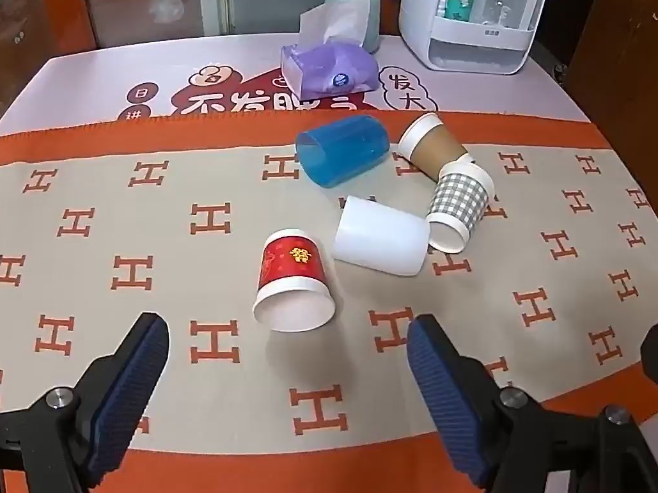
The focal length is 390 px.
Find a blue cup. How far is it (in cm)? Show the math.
Position in the image: (342, 151)
Edge pixels: (300, 165), (387, 136)
Span in the image = sqrt((387 - 300)**2 + (165 - 136)**2) = 92 px
Actual span ~ 11.9 cm
Distance = focal length * actual span / span in the image = 390 * 11.9 / 92 = 50.4 cm
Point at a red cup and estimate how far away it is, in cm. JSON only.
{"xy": [292, 279], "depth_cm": 33.2}
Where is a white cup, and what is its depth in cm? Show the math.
Position in the image: (379, 238)
Edge pixels: (338, 224), (426, 252)
Span in the image = sqrt((426 - 338)**2 + (252 - 224)**2) = 92 px
Actual span ~ 9.4 cm
Distance = focal length * actual span / span in the image = 390 * 9.4 / 92 = 39.8 cm
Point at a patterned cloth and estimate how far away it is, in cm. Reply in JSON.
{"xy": [55, 256], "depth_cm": 41.2}
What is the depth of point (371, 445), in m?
0.298
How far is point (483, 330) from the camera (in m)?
0.367
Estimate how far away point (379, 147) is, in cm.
48.9
